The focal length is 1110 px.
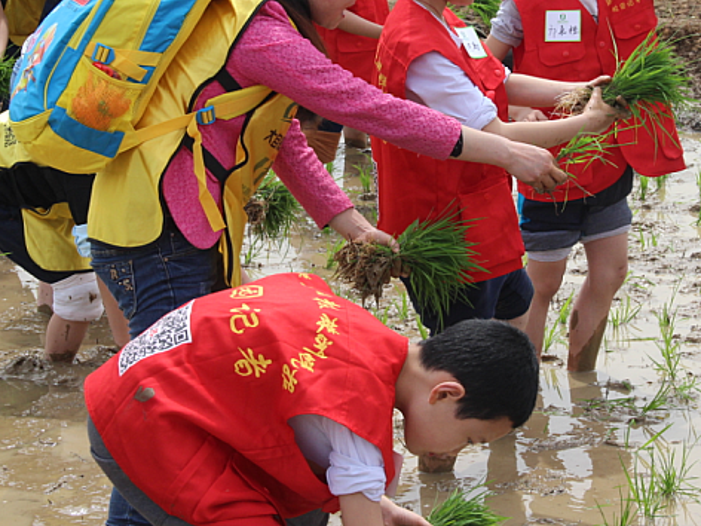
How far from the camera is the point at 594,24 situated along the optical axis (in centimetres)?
339

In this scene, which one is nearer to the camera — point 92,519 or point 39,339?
point 92,519

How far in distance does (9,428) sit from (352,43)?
2258mm

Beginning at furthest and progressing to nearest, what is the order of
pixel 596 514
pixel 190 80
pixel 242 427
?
pixel 596 514
pixel 190 80
pixel 242 427

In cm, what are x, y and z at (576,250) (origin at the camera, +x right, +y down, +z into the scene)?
(100, -5, 483)

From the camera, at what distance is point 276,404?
2.11m

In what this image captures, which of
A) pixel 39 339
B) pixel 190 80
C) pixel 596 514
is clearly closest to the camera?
pixel 190 80

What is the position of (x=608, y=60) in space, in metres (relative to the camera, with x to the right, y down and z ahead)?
(0.81, -0.64, 3.41)

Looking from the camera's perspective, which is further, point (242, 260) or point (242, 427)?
point (242, 260)

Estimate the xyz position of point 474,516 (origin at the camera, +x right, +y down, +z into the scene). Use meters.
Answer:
(0.28, 0.57, 2.49)

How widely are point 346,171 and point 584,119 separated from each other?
10.4 feet

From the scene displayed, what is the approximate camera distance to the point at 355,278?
2843 millimetres

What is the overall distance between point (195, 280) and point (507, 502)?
112cm

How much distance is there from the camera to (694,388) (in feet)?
11.8

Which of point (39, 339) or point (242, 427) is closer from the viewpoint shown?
point (242, 427)

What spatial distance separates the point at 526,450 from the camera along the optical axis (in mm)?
3380

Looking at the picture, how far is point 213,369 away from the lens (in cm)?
213

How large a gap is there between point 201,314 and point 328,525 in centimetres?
113

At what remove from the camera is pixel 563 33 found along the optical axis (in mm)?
3362

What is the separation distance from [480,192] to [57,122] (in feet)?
3.59

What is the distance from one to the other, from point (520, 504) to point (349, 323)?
1193 mm

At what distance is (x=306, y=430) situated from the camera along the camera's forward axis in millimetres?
2123

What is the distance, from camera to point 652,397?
11.9 feet
